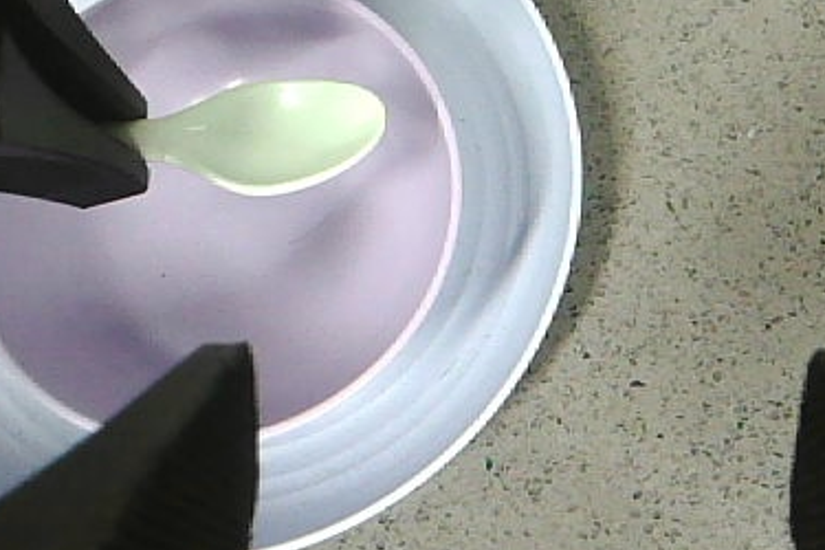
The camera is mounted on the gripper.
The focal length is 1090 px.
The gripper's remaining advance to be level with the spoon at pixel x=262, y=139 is 0.16 metres.
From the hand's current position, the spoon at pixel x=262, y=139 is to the left.
